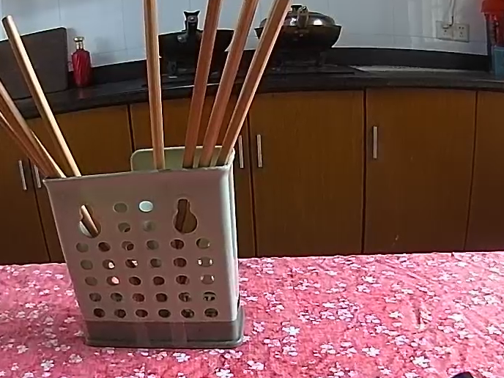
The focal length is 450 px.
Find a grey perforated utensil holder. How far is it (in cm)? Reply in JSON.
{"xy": [151, 282], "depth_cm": 32.5}
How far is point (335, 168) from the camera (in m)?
1.466
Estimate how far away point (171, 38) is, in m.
1.436
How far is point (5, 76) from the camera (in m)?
1.716
